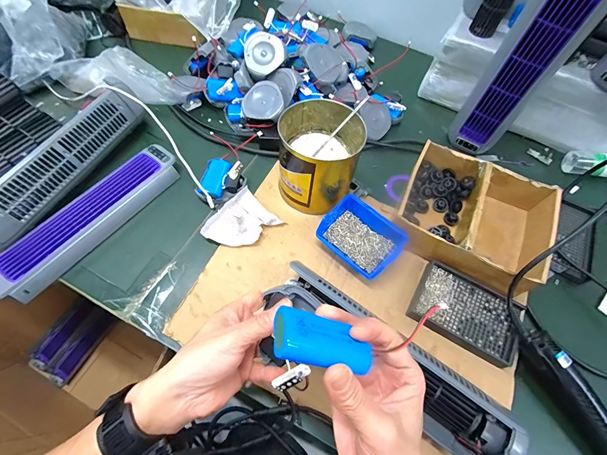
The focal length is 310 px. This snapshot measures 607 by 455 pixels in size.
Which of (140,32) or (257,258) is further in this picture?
(140,32)

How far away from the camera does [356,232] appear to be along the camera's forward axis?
47.2 centimetres

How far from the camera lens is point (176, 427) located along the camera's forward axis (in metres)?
0.253

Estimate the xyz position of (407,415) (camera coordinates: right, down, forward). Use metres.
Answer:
(0.071, 0.129, 0.212)

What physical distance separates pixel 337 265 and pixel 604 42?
1.816 ft

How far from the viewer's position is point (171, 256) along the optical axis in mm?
451

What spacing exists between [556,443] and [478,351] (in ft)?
0.407

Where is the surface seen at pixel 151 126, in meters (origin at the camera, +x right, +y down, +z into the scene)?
(-0.282, -0.189, 0.575)

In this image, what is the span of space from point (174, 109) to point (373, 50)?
454 mm

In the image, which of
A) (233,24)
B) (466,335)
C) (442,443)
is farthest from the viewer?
(233,24)

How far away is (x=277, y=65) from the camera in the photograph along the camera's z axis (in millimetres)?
547

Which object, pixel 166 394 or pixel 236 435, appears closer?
pixel 166 394

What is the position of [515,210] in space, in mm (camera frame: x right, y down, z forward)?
(356, -28, 519)

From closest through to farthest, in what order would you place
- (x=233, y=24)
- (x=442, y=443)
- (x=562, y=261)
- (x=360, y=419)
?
(x=360, y=419)
(x=442, y=443)
(x=562, y=261)
(x=233, y=24)

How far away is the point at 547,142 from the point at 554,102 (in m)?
0.079

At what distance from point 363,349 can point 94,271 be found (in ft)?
1.301

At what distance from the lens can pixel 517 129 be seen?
1.980 ft

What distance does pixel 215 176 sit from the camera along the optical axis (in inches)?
19.52

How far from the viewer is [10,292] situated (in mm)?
389

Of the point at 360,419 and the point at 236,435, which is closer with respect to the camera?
the point at 360,419

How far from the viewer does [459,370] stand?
0.404 metres

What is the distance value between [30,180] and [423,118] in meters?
0.669

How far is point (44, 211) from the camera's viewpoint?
1.472 ft
